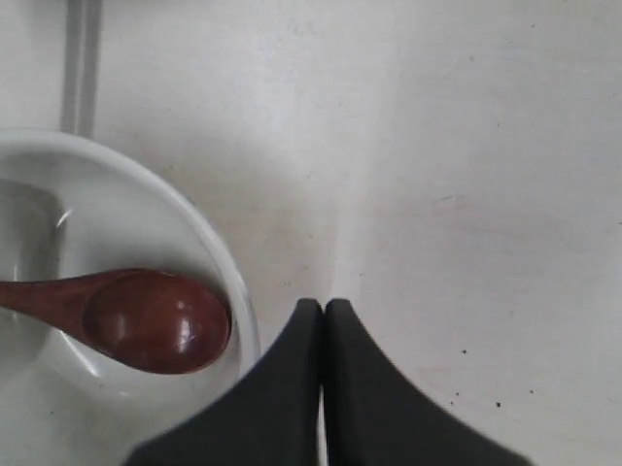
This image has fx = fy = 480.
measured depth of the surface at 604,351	174 mm
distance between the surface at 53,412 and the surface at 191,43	154 mm
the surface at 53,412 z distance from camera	193 mm
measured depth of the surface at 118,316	168 mm
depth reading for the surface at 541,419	183 mm
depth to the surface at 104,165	183 mm
